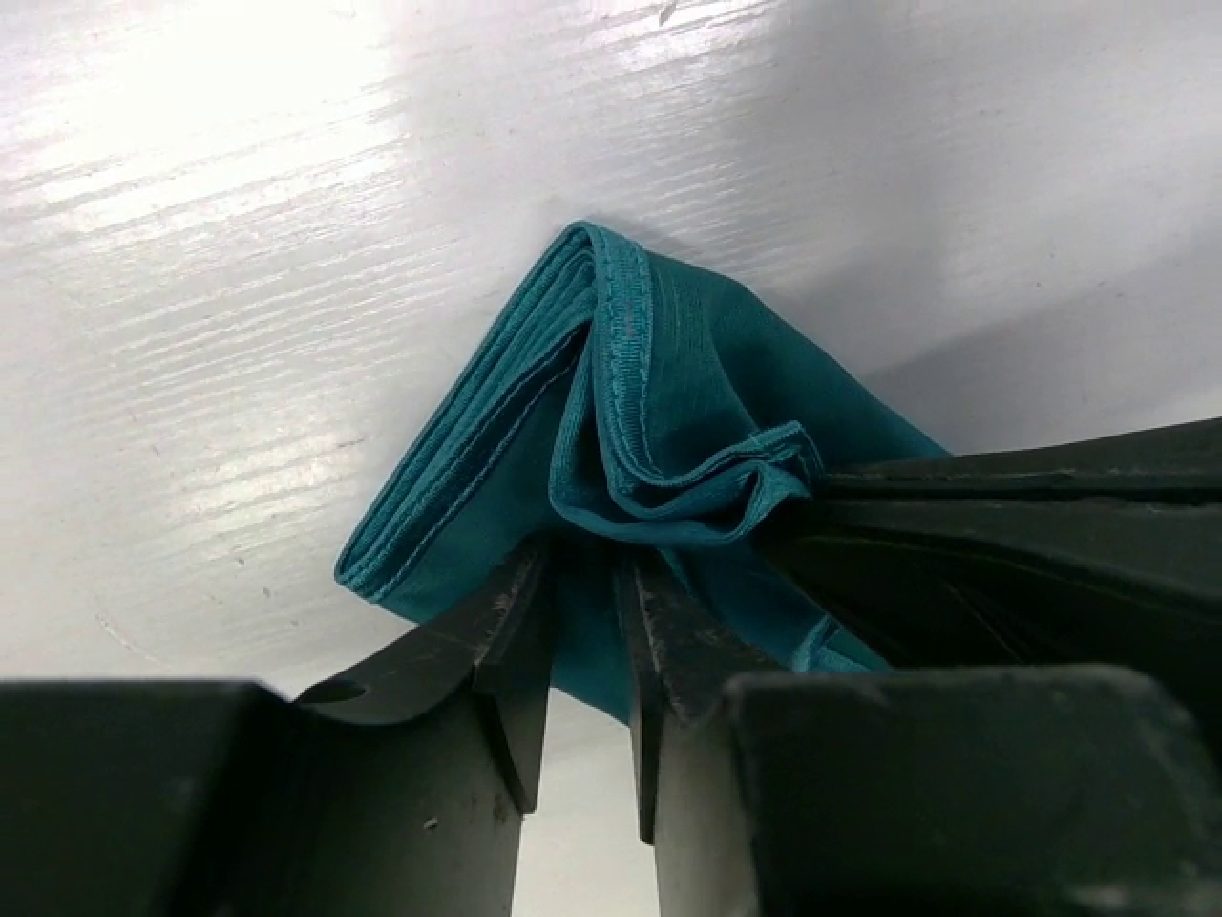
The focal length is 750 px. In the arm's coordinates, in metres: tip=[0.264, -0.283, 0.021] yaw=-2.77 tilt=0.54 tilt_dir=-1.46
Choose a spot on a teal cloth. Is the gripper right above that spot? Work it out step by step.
Teal cloth: pixel (638, 405)
Where the gripper would land: (587, 550)
Offset right in the image ≈ 0.007 m
Offset up in the image ≈ 0.035 m
Image right, in the arm's axes = (cos(yaw), sin(yaw)) = (cos(-2.77), sin(-2.77)) = (-0.932, -0.363)
Image up, in the arm's axes = (-sin(yaw), cos(yaw)) = (0.363, -0.932)
Move = offset right × image right + offset up × image up = 0.007 × (-0.932, -0.363) + 0.035 × (0.363, -0.932) = (0.006, -0.035) m
Goal = tip + move = (0.264, -0.283) + (0.006, -0.035) = (0.270, -0.318) m
Length of the move = √(0.006² + (-0.035)²) = 0.036 m
Lined up (within 0.02 m)? 0.036 ≥ 0.02, so no
